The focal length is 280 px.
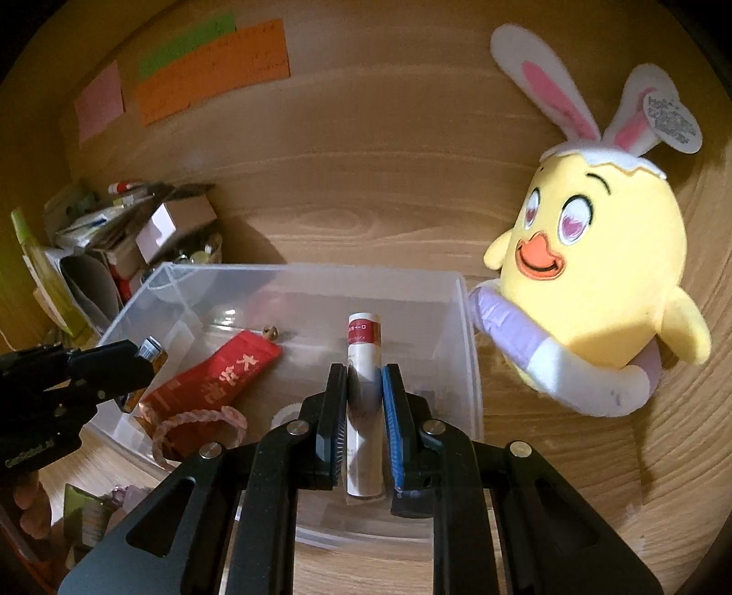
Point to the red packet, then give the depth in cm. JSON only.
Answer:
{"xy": [215, 380], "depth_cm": 20.1}

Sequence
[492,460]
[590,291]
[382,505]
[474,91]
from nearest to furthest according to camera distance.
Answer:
[492,460], [590,291], [382,505], [474,91]

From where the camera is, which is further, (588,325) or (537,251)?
(537,251)

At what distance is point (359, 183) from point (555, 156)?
0.170 m

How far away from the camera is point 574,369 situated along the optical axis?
112 millimetres

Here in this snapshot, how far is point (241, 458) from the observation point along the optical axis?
0.071 metres

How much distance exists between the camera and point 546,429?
162 mm

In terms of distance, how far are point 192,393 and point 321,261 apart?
0.634ft

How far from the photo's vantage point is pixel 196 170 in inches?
10.05

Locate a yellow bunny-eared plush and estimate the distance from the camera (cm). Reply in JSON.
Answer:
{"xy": [590, 274], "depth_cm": 11.2}

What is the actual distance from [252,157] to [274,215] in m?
0.068

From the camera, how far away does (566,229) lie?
123 mm

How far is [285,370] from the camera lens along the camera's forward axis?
22.0 centimetres

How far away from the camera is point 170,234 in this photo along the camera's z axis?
0.229m

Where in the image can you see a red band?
(364, 330)

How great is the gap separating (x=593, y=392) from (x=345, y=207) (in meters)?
0.251

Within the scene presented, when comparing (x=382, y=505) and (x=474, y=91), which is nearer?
(x=382, y=505)

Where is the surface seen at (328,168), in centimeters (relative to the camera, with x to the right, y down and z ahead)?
(-2.9, -12.6, 24.0)

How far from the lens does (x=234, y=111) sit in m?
0.207

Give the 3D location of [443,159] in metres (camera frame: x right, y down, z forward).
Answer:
(0.071, -0.126, 0.214)
